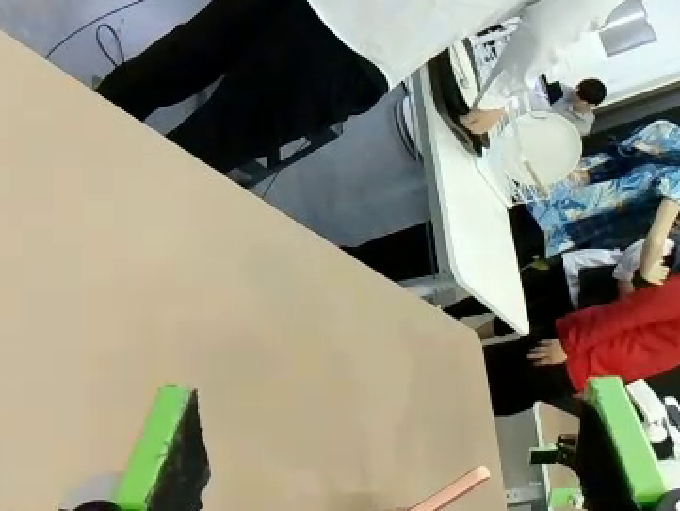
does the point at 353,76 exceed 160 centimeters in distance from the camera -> No
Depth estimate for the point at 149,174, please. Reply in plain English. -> The distance from the camera to the point at 149,174 is 24.0 inches.
